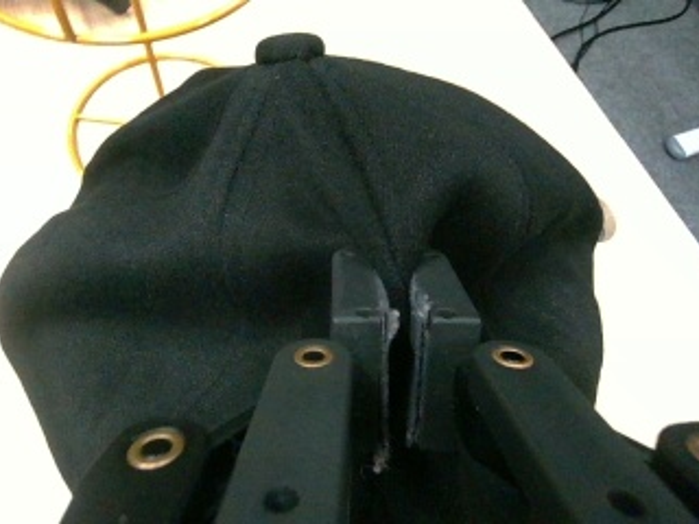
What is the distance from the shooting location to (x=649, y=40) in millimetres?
1465

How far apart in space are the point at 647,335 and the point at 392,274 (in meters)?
0.40

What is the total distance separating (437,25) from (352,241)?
18.33 inches

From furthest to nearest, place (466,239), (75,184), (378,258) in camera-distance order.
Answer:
1. (75,184)
2. (466,239)
3. (378,258)

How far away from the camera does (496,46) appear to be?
501 millimetres

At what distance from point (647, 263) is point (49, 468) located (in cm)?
49.9

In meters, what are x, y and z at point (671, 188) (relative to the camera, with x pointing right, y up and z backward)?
(0.845, 0.192, -1.258)

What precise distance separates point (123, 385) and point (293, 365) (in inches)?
2.71

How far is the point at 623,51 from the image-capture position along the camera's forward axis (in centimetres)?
142.7

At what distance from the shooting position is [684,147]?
1.27m

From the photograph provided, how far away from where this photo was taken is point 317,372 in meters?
0.07

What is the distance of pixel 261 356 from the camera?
11.7 centimetres

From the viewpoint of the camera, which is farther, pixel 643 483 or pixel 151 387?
pixel 151 387

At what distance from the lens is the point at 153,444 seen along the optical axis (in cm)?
6.1

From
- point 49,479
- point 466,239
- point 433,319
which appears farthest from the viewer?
point 49,479

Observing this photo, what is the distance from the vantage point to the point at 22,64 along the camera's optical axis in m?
0.40

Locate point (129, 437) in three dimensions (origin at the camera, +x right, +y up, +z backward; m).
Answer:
(-0.029, -0.023, -0.061)

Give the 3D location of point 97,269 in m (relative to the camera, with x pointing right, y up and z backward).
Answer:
(-0.067, -0.002, -0.124)

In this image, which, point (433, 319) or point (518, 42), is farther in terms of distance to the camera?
point (518, 42)

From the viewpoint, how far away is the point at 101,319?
0.13 meters

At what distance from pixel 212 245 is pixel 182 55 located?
388mm

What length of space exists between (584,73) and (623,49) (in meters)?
0.19

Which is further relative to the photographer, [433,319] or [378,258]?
[378,258]
